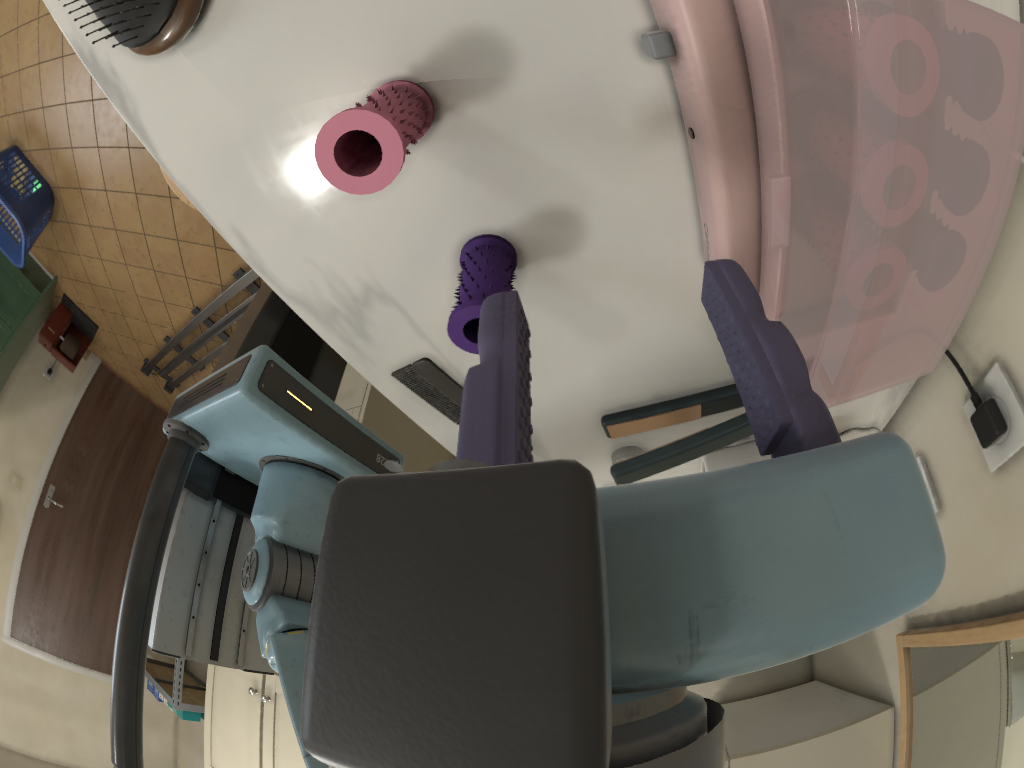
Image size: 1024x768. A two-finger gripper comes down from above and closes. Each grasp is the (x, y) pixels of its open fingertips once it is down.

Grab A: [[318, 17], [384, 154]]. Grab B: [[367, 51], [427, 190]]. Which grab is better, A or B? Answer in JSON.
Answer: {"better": "B", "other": "finger_hits_object"}

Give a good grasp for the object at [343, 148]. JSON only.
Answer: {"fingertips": [[335, 87], [428, 172]]}

